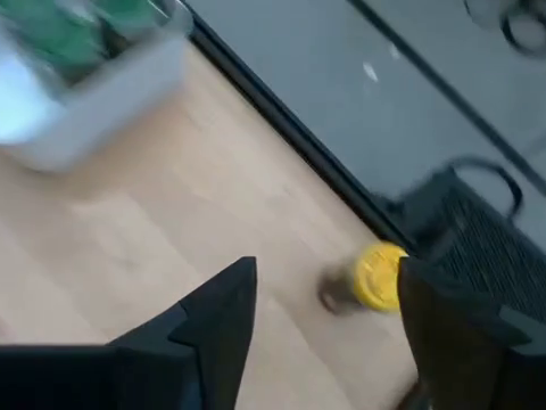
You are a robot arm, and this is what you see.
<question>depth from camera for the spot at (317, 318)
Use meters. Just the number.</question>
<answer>0.348</answer>
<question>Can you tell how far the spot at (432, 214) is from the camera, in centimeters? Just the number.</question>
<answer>39.8</answer>
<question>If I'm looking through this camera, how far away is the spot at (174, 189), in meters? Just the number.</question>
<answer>0.362</answer>
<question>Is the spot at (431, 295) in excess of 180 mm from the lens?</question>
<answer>nope</answer>
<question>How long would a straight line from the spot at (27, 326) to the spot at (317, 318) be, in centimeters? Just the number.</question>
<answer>24.6</answer>
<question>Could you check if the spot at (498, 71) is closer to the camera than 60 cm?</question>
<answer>nope</answer>
